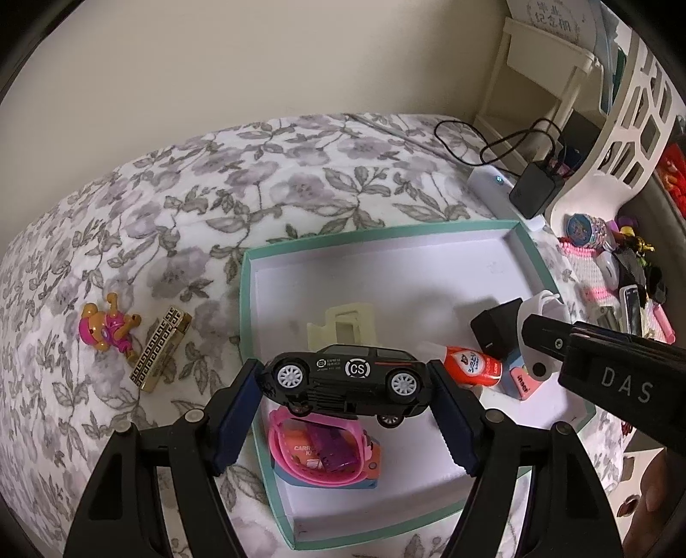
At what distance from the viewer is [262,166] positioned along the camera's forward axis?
0.983 feet

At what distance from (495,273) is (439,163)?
184 mm

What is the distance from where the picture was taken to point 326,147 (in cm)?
32.3

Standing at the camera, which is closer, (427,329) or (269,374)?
(269,374)

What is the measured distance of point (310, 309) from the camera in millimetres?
214

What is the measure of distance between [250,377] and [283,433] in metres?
0.077

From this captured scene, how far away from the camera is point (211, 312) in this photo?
21.1 cm

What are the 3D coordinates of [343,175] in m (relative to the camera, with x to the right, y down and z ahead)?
(0.001, -0.143, 0.293)

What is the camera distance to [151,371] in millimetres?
169

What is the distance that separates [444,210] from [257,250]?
21.1cm

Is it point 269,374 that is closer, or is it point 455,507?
point 269,374

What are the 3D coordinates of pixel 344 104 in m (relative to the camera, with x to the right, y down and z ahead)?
(0.004, -0.353, 0.398)

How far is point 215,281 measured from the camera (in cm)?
22.4

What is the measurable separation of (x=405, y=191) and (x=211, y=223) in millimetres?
223

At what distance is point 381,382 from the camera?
0.309ft

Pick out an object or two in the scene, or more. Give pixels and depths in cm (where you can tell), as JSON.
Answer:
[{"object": "pink eraser", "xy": [521, 382], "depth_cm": 16.9}, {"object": "pink toy watch", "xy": [322, 451], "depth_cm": 13.8}, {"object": "orange-and-white tube", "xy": [472, 365], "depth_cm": 17.6}, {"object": "black toy car", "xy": [343, 378], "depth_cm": 9.6}, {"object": "shallow box", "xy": [247, 301], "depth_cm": 19.2}, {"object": "pink-and-orange figurine", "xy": [105, 329]}]

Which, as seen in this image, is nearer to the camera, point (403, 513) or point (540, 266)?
point (403, 513)

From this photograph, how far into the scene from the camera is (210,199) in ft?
0.889
